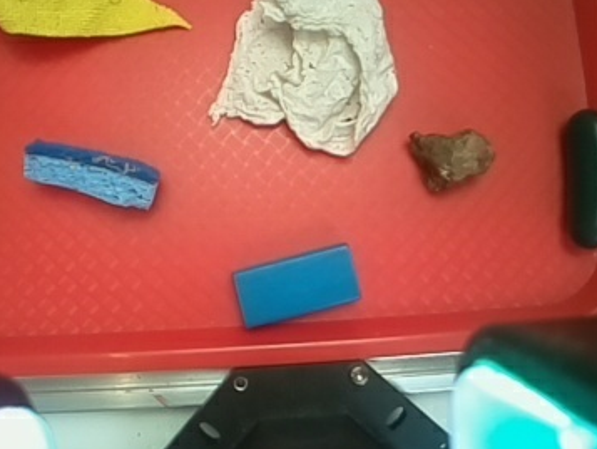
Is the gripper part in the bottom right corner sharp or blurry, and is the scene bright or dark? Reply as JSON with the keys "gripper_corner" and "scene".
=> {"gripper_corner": "blurry", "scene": "bright"}
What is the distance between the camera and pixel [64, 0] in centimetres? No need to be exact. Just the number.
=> 26
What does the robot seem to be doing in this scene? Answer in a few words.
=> Picking items from a tray
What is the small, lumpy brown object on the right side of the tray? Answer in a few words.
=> Looks like a small rock
